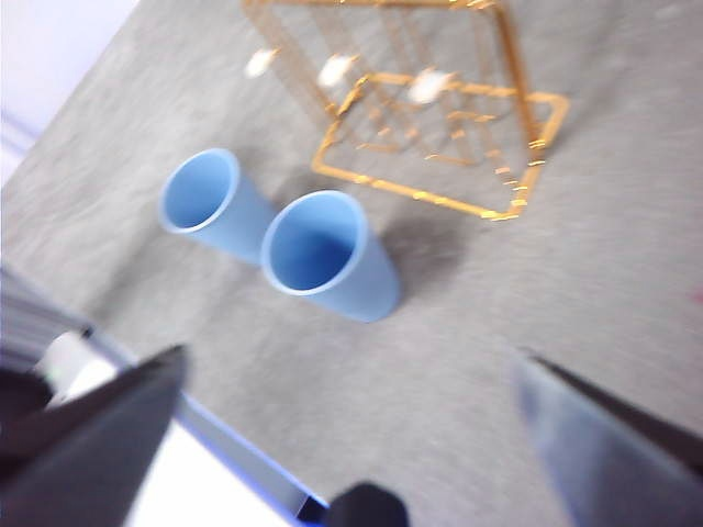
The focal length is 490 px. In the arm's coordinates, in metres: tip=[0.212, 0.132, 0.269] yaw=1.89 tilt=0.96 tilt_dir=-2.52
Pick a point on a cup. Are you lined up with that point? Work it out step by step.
Cup: at (323, 255)
Going straight down, the gripper lands at: (501, 474)
Error right in the picture ≈ -0.117 m
Error up in the picture ≈ 0.169 m
Picture right, in the arm's axes = (cos(yaw), sin(yaw)) = (cos(1.89), sin(1.89)) = (-0.314, 0.949)
Picture up, in the arm's axes = (-sin(yaw), cos(yaw)) = (-0.949, -0.314)
Move = error right · picture right + error up · picture up = -0.117 · (-0.314, 0.949) + 0.169 · (-0.949, -0.314) = (-0.124, -0.164) m
New position = tip + move = (0.212, 0.132) + (-0.124, -0.164) = (0.088, -0.032) m
Distance to move = √((-0.124)² + (-0.164)²) = 0.206 m
Lined up (within 0.02 m)? 0.206 ≥ 0.02, so no
